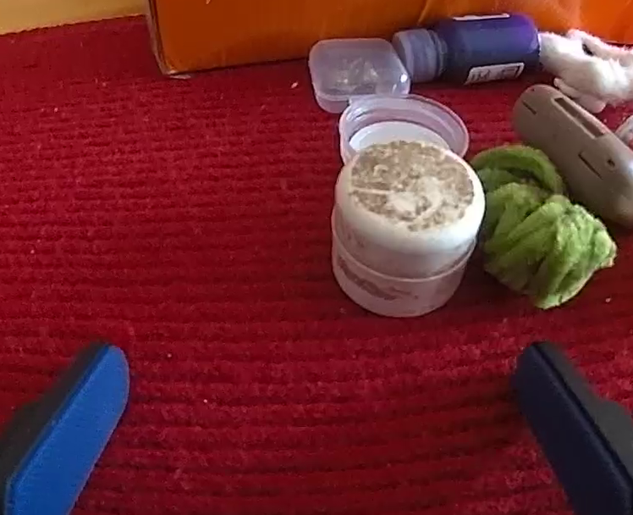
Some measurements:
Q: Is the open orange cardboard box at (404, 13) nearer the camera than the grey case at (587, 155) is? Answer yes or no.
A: no
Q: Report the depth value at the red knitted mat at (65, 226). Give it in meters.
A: Depth: 0.146m.
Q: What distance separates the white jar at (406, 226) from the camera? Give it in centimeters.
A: Around 10.6cm.
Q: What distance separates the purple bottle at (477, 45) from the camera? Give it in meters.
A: Somewhere near 0.173m.
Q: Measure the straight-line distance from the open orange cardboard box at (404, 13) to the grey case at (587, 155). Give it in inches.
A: Roughly 3.7in in a straight line.
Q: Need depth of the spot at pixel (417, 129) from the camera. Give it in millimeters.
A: That's 164mm.
